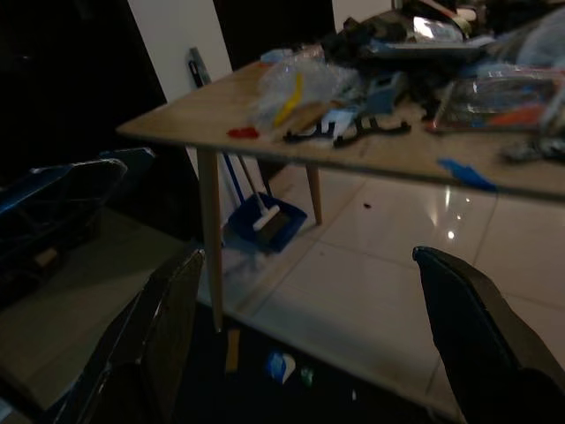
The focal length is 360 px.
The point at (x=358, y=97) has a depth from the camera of 54.1 centimetres.
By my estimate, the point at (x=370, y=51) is 54.3 centimetres from the camera.
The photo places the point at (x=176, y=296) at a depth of 8.6 centimetres.
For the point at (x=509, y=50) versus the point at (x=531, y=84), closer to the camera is the point at (x=531, y=84).
